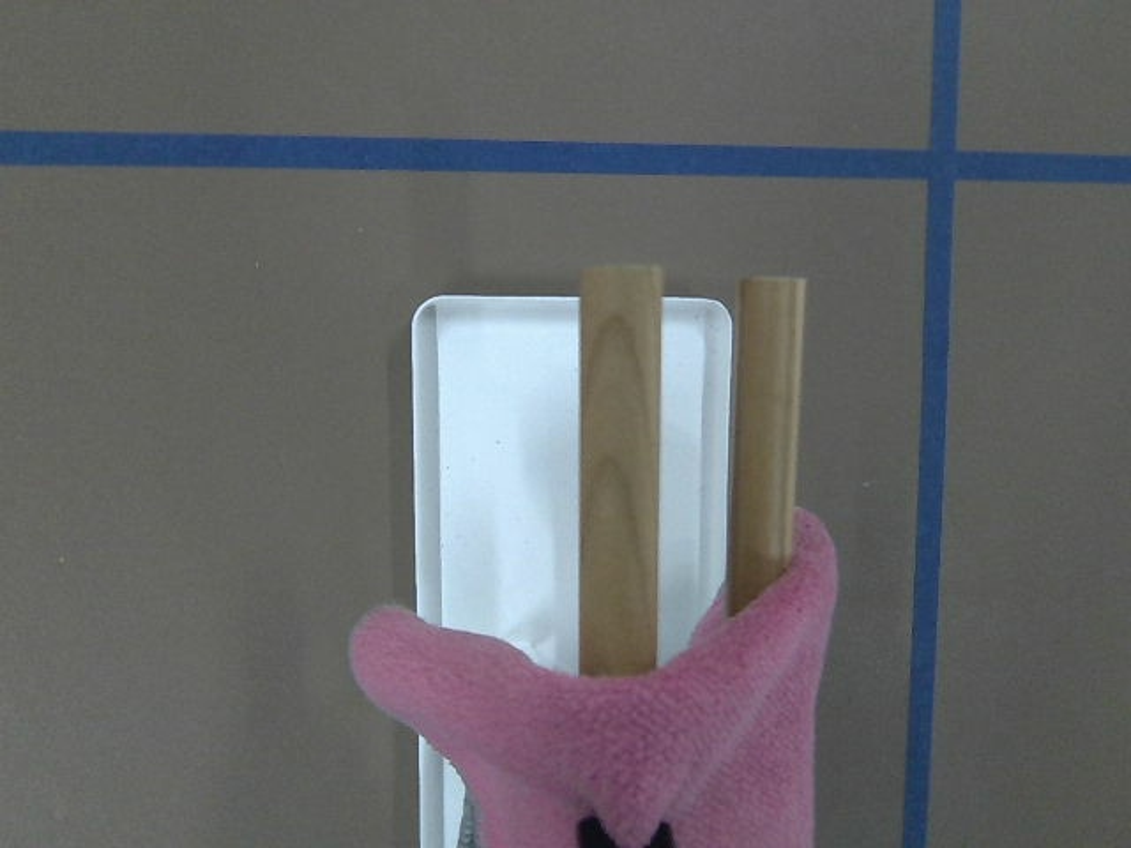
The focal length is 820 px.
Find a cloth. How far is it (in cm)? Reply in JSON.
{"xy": [693, 746], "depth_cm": 14.9}
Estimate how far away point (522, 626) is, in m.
0.282
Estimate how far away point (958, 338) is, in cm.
29.9
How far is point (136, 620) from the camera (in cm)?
26.4
